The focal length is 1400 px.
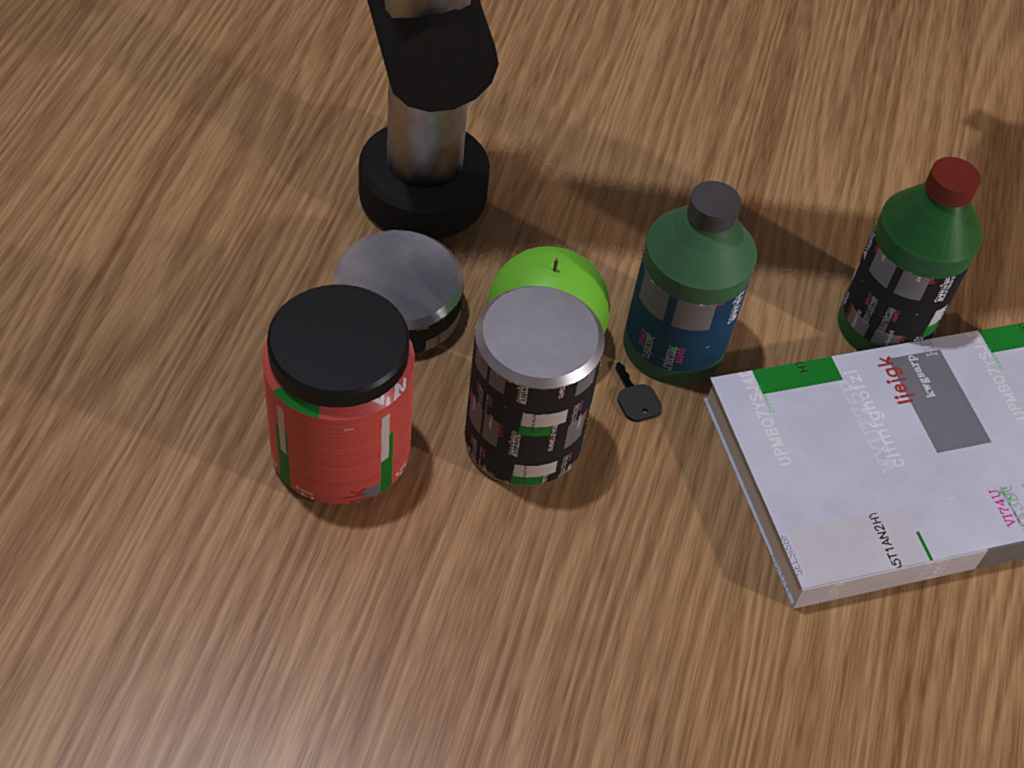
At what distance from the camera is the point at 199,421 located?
0.869 metres

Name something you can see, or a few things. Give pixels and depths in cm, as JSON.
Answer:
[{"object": "jar", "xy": [339, 393], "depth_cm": 75.3}, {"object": "key", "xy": [637, 398], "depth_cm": 90.4}]

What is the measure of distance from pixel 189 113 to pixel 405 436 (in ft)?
1.153

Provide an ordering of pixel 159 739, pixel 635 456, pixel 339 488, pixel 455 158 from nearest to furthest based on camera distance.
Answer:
1. pixel 159 739
2. pixel 339 488
3. pixel 635 456
4. pixel 455 158

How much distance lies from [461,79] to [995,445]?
40.5 cm

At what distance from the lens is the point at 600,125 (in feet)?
3.468

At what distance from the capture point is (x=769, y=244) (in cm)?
100.0

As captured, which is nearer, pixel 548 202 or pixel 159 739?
pixel 159 739

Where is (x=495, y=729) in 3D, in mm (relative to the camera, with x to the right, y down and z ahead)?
(-9, 189, 767)

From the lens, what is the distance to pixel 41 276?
92.5 cm

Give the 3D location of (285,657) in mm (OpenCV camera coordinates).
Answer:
(-126, 152, 781)

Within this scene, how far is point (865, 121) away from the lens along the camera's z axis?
1.086m

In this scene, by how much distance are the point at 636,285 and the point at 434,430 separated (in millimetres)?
158

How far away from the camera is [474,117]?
3.446 ft

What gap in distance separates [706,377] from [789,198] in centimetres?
18.6

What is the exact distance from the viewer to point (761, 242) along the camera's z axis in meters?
1.000

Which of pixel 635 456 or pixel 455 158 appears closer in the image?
pixel 635 456

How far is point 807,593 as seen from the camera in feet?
2.671
